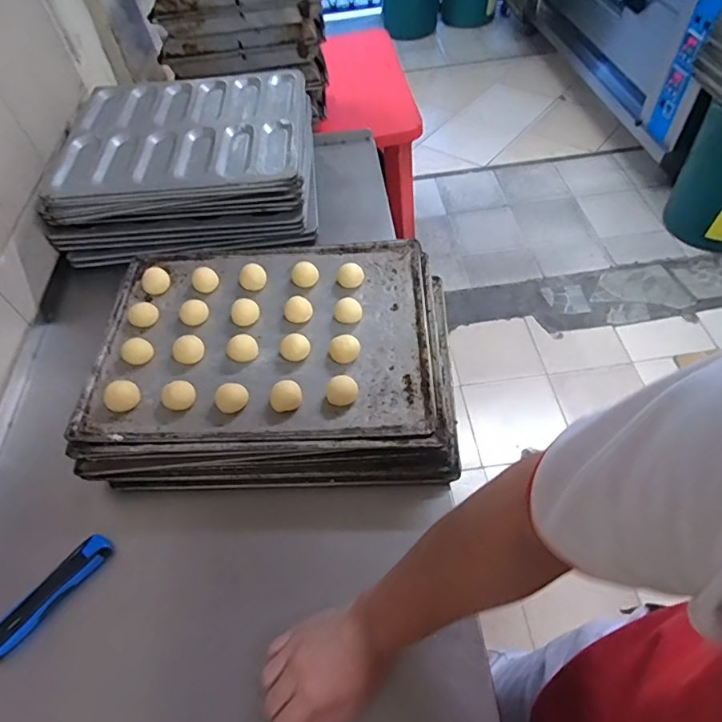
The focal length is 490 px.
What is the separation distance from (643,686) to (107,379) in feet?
2.20

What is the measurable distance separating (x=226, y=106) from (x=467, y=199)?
5.533 feet

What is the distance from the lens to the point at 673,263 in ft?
6.65

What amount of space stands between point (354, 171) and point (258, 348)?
1.864 ft

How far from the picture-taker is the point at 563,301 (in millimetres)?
1887

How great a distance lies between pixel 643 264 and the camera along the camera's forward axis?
6.628ft

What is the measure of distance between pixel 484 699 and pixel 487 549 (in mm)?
205

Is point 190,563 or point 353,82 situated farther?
point 353,82

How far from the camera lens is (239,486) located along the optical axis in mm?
607

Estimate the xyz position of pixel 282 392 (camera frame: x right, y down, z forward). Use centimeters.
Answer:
(-9.7, 3.9, 60.3)

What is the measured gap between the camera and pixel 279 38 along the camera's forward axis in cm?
127.1

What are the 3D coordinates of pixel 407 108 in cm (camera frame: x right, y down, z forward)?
(14.4, -79.3, 152.3)

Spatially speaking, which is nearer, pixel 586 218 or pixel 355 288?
pixel 355 288

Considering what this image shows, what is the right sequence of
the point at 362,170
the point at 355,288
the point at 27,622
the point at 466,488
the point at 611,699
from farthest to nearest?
the point at 466,488, the point at 362,170, the point at 355,288, the point at 27,622, the point at 611,699

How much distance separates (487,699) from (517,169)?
2.57m

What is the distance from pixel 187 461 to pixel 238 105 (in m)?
0.67

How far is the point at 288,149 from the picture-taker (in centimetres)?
79.8

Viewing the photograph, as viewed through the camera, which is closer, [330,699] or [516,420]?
[330,699]

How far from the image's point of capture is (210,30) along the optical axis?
4.100 ft

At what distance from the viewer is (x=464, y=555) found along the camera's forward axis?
0.40m

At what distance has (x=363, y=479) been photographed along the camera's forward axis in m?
0.60

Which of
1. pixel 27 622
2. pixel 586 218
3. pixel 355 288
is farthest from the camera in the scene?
pixel 586 218

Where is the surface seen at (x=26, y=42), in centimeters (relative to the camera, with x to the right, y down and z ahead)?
(-62.6, -59.6, 90.9)
